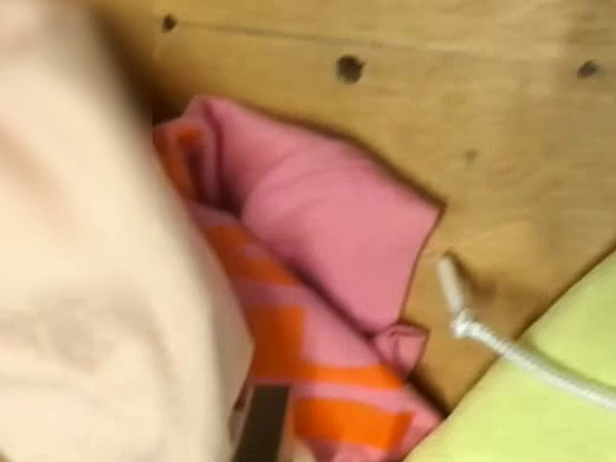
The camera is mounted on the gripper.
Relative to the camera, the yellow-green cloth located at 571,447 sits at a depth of twenty-nine centimetres.
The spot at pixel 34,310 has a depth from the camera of thirty-two centimetres.
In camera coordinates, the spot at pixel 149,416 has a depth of twenty-nine centimetres.
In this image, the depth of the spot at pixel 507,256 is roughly twenty-nine centimetres.
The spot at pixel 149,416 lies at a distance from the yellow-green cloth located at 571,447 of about fifteen centimetres.
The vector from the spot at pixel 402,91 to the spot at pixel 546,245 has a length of seven centimetres.
